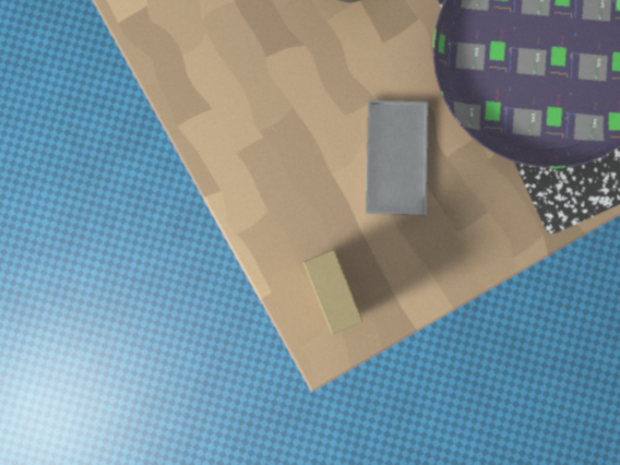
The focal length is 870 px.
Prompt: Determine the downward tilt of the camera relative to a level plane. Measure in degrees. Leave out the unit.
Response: 87

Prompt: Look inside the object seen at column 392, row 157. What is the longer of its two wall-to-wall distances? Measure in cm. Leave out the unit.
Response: 10.3

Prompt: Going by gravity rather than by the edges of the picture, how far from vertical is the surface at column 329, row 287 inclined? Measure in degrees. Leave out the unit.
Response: 90

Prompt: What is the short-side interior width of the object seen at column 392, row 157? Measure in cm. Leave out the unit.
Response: 5.2

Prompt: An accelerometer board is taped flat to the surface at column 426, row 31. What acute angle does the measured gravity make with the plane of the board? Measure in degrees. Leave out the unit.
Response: 90

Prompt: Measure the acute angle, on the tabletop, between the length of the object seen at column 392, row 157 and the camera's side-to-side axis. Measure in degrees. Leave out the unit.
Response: 88

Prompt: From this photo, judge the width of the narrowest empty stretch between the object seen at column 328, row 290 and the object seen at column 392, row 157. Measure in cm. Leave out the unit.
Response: 4.8

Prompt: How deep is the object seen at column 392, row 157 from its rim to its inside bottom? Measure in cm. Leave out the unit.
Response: 0.8

